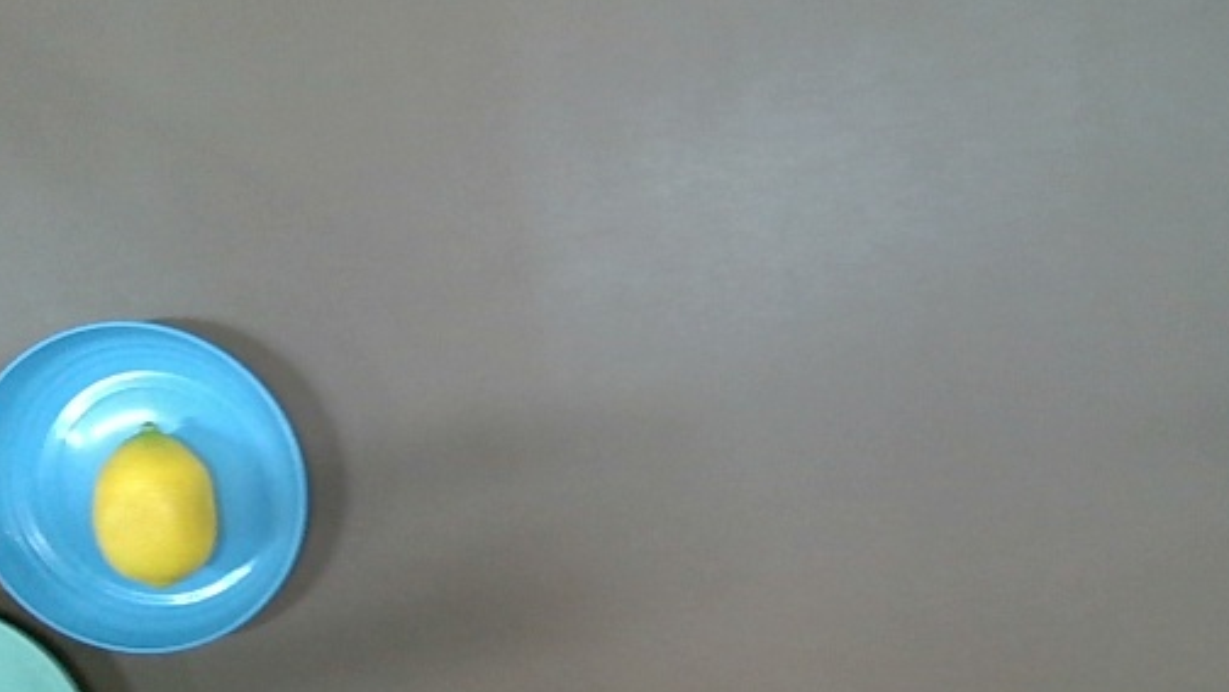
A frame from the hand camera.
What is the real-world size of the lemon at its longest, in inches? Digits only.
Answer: 3.5
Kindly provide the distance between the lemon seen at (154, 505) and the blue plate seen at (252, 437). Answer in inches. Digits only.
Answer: 2.7
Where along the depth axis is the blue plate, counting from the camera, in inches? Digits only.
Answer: 21.8
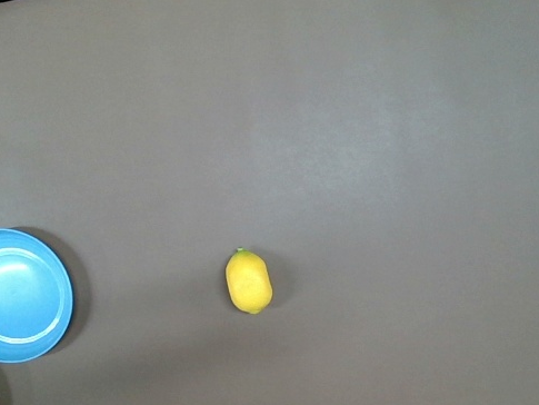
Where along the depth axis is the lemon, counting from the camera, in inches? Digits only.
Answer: 22.0
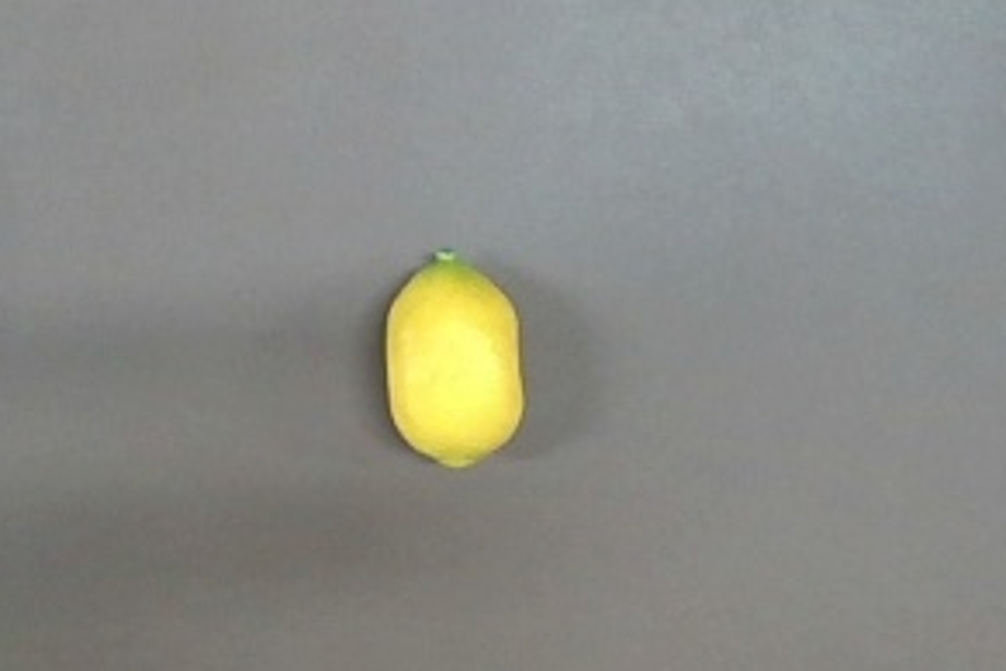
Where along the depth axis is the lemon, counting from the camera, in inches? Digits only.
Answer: 21.3
